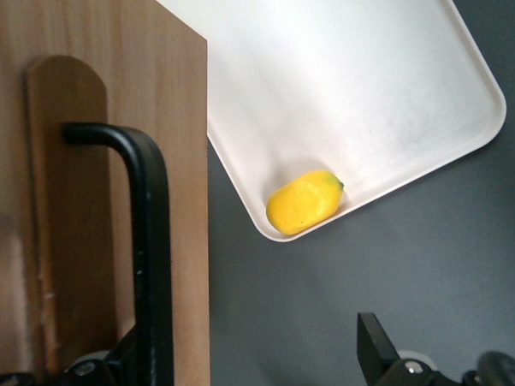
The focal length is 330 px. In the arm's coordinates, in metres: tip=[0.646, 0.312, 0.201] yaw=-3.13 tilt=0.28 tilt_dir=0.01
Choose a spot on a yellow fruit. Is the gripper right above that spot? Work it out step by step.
Yellow fruit: pixel (304, 202)
Spot straight below the gripper: (324, 228)
Error right in the image ≈ -0.013 m
Error up in the image ≈ 0.034 m
Image right, in the arm's axes = (cos(yaw), sin(yaw)) = (cos(-3.13), sin(-3.13)) = (-1.000, -0.012)
Image up, in the arm's axes = (-sin(yaw), cos(yaw)) = (0.012, -1.000)
Move = error right × image right + error up × image up = -0.013 × (-1.000, -0.012) + 0.034 × (0.012, -1.000) = (0.013, -0.034) m
Target = tip + move = (0.646, 0.312) + (0.013, -0.034) = (0.659, 0.278) m
Distance to move = √(0.013² + (-0.034)²) = 0.036 m
Lined up (within 0.02 m)? 0.036 ≥ 0.02, so no
